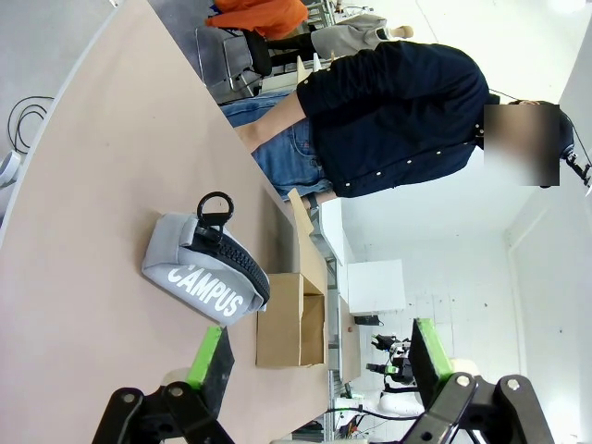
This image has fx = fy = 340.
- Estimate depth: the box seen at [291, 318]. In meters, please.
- approximately 0.616 m
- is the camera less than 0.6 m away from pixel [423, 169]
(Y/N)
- N
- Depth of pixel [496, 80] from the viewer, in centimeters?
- approximately 205.4 cm
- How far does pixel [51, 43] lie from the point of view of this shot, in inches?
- approximately 35.6 in
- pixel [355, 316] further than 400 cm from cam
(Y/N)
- N
